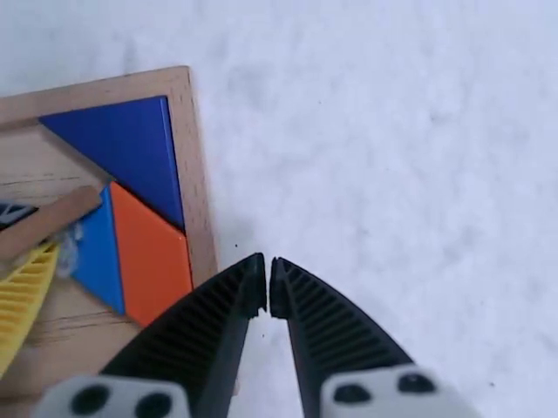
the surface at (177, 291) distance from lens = 6 inches
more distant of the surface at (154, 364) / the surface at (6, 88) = the surface at (6, 88)
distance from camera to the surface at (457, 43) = 6 inches
